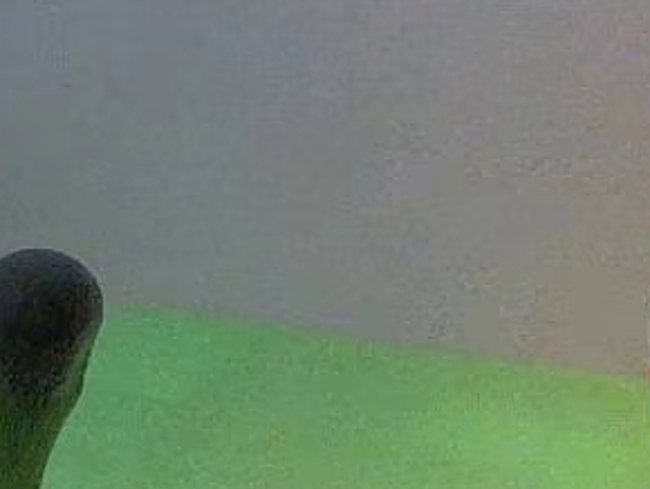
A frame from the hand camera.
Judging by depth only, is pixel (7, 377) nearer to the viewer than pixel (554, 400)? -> yep
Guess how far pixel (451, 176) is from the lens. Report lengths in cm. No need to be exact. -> Roughly 45cm.
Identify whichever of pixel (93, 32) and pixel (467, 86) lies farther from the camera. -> Pixel (93, 32), I'd say.
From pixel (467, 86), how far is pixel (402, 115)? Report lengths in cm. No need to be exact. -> My estimate is 4cm.
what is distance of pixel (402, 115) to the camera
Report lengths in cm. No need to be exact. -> About 44cm from the camera.
